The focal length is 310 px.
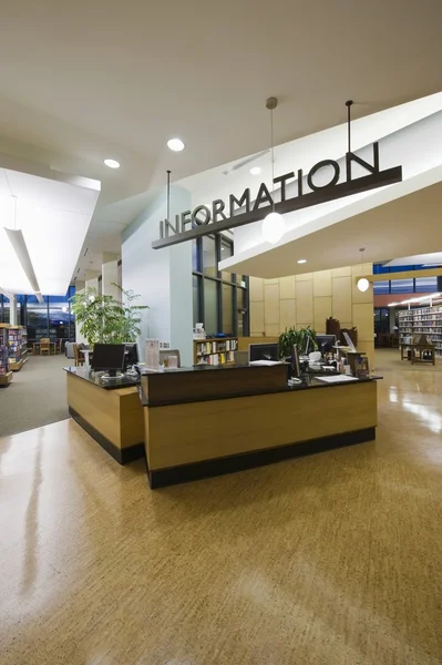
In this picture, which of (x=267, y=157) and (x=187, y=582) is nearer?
(x=187, y=582)

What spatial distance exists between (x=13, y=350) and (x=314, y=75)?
12.8 m

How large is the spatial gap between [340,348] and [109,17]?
187 inches

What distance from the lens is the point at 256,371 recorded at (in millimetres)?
3361

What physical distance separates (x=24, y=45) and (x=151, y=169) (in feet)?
5.47

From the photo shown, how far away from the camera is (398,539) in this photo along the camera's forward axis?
220 cm

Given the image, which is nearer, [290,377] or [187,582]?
[187,582]

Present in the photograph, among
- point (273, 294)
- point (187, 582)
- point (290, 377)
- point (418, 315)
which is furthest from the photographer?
point (418, 315)

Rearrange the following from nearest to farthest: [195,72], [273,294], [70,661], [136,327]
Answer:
1. [70,661]
2. [195,72]
3. [136,327]
4. [273,294]

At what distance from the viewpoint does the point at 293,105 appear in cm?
269

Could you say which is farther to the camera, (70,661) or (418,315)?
(418,315)

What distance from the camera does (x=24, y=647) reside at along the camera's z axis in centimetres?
147

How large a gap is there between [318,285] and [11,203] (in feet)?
28.5

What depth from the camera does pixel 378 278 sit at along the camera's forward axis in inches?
375

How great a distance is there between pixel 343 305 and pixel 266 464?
7919 mm

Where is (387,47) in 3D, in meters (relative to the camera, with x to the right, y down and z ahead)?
(1.13, -1.94, 2.12)

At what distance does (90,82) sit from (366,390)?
167 inches

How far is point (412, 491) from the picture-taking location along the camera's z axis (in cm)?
284

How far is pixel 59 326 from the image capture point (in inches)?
776

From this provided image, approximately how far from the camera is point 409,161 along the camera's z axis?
427 cm

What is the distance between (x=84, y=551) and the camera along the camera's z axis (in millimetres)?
2107

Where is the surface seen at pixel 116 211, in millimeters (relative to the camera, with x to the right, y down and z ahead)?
(-2225, -2592, 6648)

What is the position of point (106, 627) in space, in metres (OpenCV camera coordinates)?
(-0.57, 1.48, 1.56)
